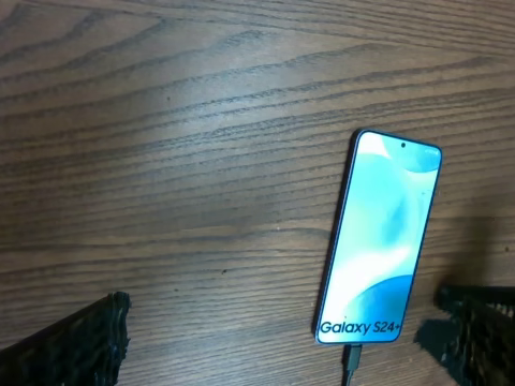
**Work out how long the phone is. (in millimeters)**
Around 155 mm.

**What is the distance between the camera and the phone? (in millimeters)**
Around 246 mm.

